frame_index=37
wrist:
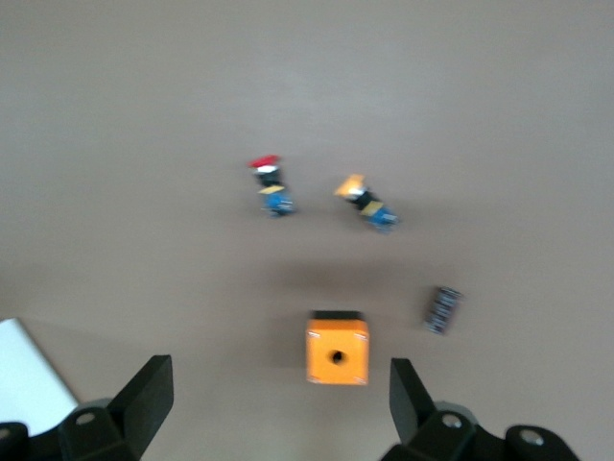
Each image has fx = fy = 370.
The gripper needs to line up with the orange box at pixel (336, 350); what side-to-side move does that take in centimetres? right: 4.9cm
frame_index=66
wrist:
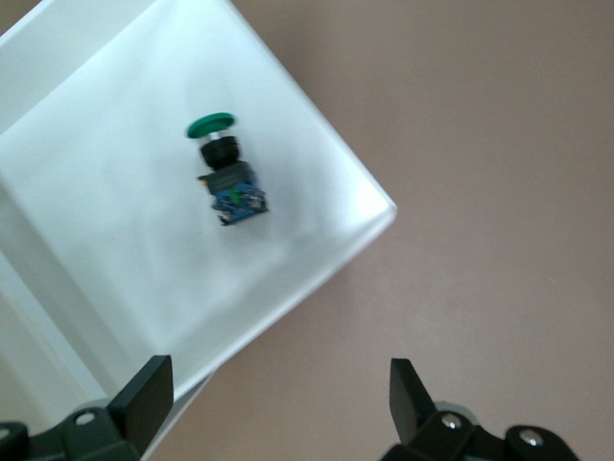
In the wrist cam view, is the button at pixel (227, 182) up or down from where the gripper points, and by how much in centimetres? up: 8.3cm
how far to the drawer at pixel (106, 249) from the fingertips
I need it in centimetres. 22.7cm
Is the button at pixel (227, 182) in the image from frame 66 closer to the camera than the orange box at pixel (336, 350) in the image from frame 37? yes
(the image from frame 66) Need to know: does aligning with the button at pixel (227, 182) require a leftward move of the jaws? yes
